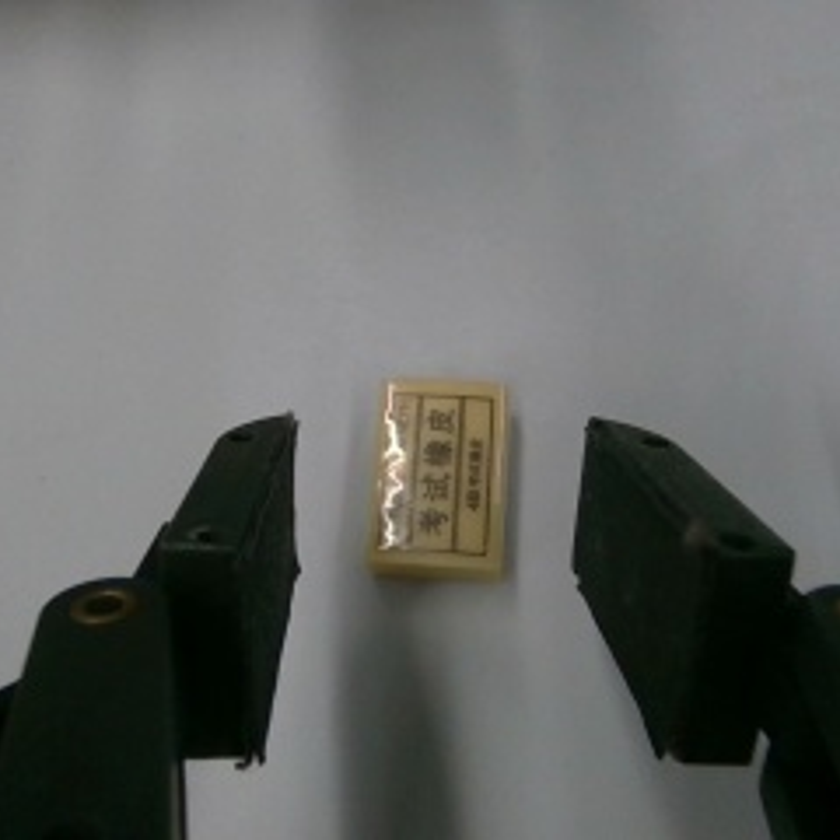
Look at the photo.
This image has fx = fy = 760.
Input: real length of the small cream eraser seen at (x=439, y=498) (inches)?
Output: 1.3 inches
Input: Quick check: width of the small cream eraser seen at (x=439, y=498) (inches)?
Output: 0.9 inches
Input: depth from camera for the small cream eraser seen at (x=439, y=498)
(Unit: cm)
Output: 12.5 centimeters
